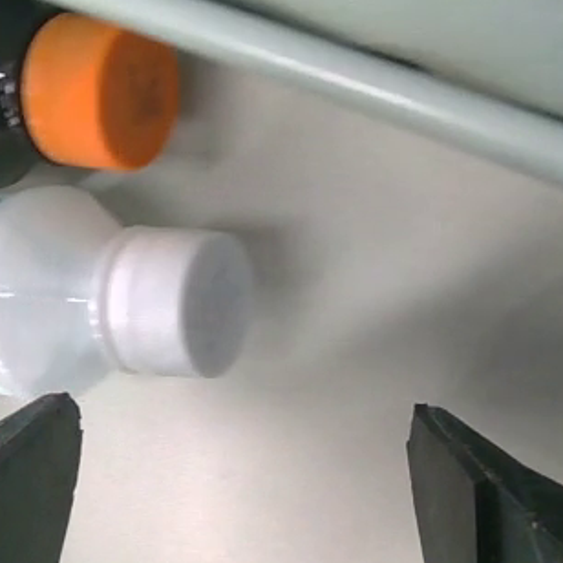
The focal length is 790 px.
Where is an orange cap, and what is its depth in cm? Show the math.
Pixel: (99, 72)
Edges: (21, 77), (175, 115)
Apparent span = sqrt((175 - 21)^2 + (115 - 77)^2) = 159 px
Real span ≈ 3.0 cm
Distance from the camera = focal length * real span / apparent span = 790 * 3.0 / 159 = 14.9 cm
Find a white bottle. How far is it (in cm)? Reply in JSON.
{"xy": [2, 295], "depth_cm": 15.0}
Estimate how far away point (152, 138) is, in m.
0.152
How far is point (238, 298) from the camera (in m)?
0.158
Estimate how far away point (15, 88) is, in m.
0.142
